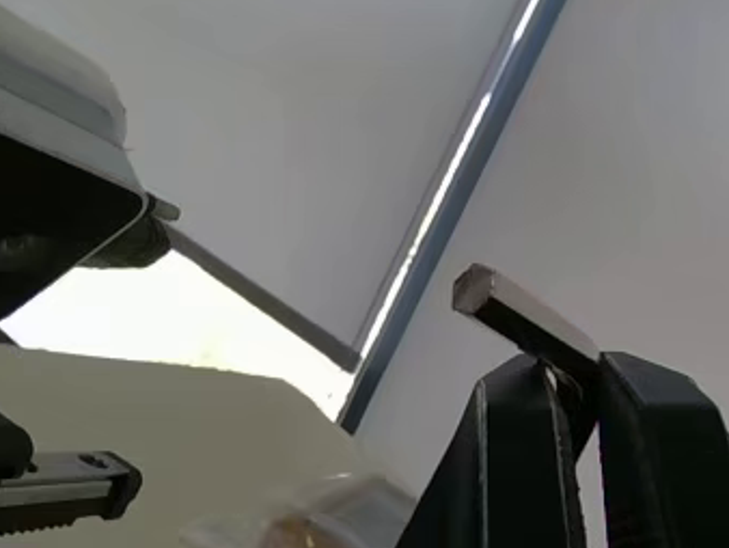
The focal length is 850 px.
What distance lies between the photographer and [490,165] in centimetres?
100.9

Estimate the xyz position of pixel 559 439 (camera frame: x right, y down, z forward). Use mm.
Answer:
(17, 15, 75)

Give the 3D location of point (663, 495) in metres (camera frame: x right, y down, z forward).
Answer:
(0.024, 0.018, 0.067)

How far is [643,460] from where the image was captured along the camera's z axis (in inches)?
2.77

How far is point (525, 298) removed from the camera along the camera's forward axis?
9.2cm

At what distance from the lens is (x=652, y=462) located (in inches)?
2.74

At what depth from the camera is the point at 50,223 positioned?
0.430 ft

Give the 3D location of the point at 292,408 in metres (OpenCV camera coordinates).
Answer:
(-0.066, 0.125, 0.802)

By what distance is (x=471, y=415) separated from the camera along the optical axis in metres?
0.079

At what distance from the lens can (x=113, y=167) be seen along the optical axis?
0.132 m

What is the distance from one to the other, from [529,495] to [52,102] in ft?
0.304

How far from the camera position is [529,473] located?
0.228 feet

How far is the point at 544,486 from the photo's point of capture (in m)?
0.068
